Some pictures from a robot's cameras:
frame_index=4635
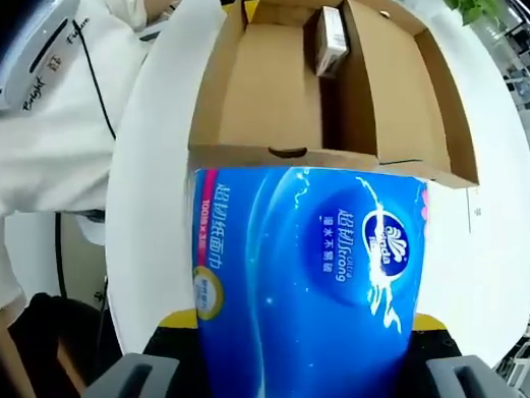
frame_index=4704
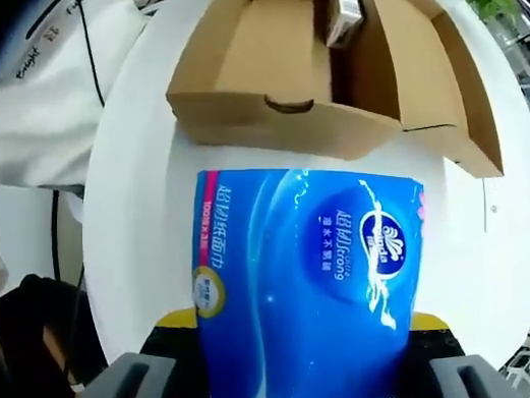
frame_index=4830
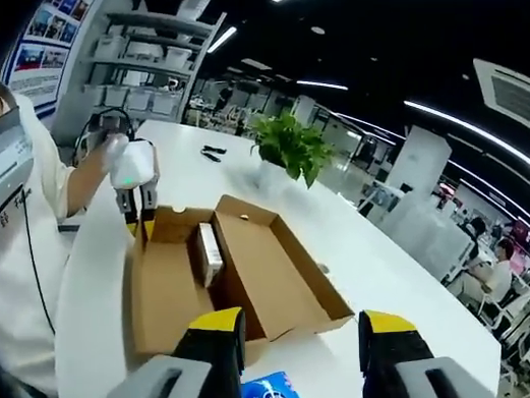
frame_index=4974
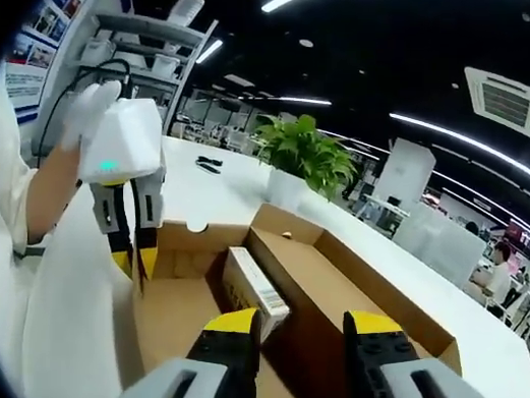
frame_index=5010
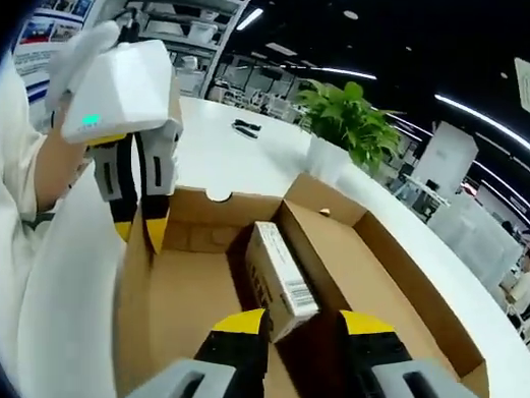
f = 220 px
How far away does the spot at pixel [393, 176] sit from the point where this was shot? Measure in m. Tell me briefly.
Depth: 4.573m.

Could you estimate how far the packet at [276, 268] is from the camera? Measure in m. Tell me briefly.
Looks like 0.187m.

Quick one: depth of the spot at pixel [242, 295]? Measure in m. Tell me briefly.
Close to 0.221m.

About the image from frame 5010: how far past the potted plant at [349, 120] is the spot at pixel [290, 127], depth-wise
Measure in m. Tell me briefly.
About 0.978m.

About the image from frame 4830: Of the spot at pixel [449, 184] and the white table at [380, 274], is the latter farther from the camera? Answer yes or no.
no

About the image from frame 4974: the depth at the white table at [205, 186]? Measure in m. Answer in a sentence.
The white table at [205, 186] sits about 0.695m away.

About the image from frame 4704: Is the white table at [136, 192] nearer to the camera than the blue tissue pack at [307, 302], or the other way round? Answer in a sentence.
The blue tissue pack is nearer.

